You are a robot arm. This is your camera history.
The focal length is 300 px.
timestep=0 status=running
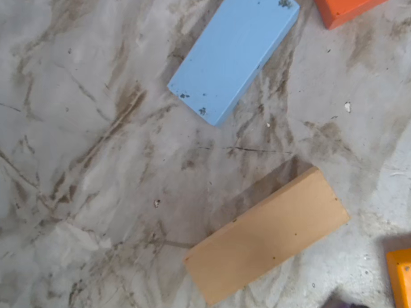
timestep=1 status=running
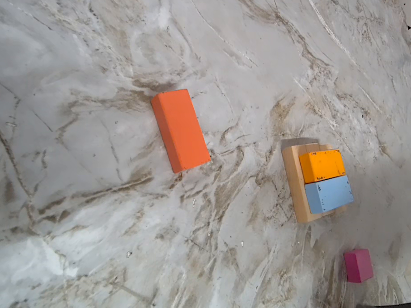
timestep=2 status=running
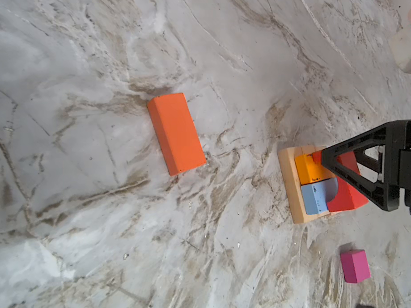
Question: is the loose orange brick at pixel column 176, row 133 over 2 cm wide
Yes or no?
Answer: yes

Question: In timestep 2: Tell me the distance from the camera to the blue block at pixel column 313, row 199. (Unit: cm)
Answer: I'd say 31 cm.

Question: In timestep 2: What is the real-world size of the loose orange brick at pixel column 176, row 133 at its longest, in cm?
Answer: 6 cm.

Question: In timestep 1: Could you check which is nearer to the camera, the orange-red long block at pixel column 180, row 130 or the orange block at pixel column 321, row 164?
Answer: The orange-red long block, by the look of it.

